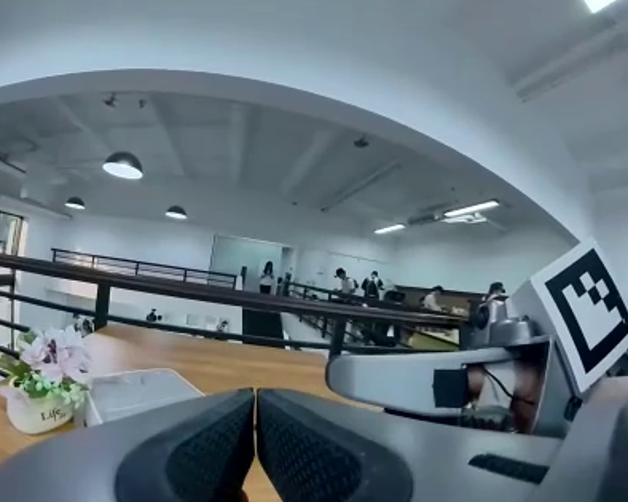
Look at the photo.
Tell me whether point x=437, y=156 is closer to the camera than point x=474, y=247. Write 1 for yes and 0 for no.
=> 1
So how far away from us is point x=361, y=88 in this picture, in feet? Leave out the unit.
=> 4.8
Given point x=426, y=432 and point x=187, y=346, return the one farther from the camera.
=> point x=187, y=346
